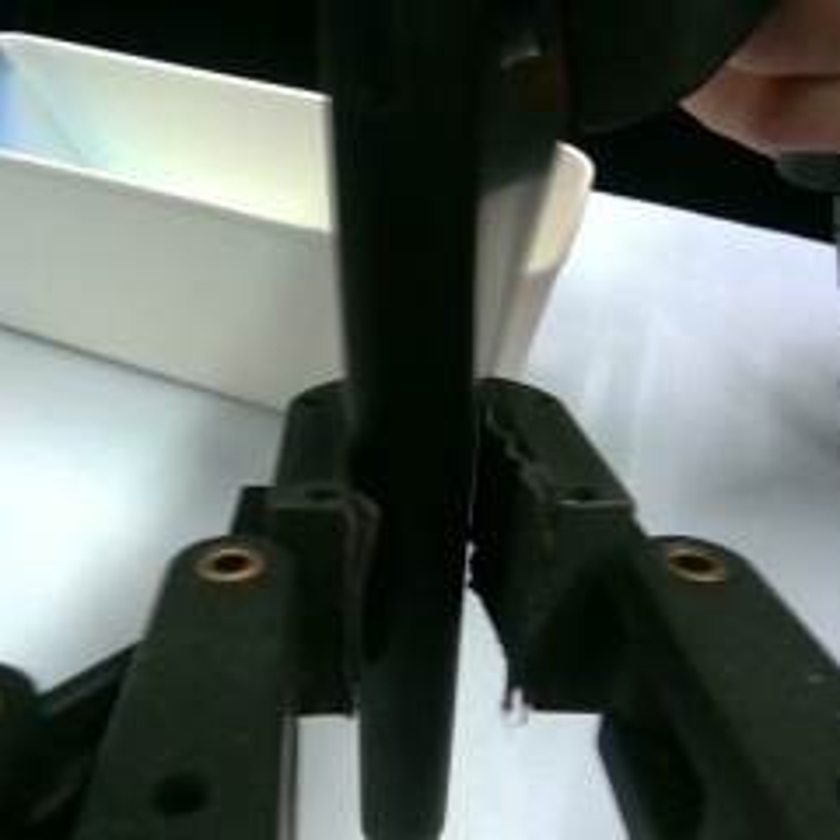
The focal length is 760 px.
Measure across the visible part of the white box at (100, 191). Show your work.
Physical span ≈ 12.7 cm
Edge pixels: (69, 344), (128, 56)
Span in pixels = sqrt((128 - 69)^2 + (344 - 56)^2) = 294 px
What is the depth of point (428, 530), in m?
0.082
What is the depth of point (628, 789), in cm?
6.9
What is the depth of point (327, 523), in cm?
7.5
